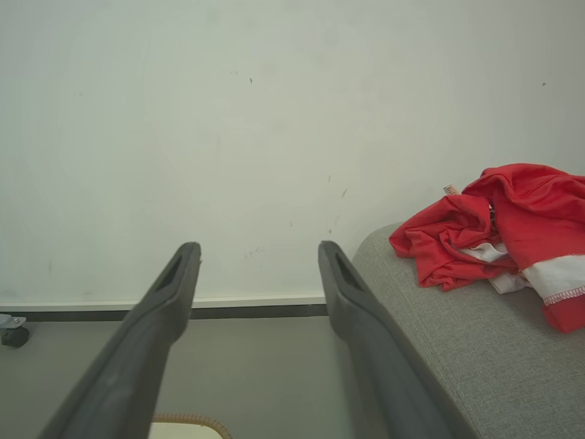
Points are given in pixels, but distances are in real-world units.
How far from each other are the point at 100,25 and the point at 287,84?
1.218 feet

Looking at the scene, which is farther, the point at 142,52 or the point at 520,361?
the point at 142,52

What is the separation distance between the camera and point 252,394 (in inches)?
23.51

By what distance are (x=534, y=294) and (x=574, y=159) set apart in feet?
1.664

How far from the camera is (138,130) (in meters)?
0.616

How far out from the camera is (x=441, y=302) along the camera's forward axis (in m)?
0.348

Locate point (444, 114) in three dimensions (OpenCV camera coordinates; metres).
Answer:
(0.300, -0.205, 0.613)

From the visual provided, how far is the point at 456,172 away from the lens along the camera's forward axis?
655 mm

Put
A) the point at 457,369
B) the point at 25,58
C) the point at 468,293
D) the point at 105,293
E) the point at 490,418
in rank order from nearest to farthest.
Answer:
1. the point at 490,418
2. the point at 457,369
3. the point at 468,293
4. the point at 25,58
5. the point at 105,293

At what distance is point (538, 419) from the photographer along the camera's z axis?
0.217m

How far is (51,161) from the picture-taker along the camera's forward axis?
63.6 cm

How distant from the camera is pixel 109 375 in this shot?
0.056m

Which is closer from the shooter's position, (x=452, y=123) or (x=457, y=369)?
(x=457, y=369)

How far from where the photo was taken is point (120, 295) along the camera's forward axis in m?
0.772

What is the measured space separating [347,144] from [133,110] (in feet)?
1.475

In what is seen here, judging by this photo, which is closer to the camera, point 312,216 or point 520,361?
point 520,361

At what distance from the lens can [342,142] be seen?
63.0 cm

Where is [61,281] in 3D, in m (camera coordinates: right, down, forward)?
(-0.642, 0.170, 0.753)

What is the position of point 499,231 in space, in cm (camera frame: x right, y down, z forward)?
(22.1, 1.4, 32.4)

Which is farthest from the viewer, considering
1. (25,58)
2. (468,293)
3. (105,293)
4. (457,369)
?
(105,293)

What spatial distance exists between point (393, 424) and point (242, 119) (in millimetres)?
620

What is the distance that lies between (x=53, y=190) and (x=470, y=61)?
93.2 centimetres

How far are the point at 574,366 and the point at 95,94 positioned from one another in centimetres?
82.5
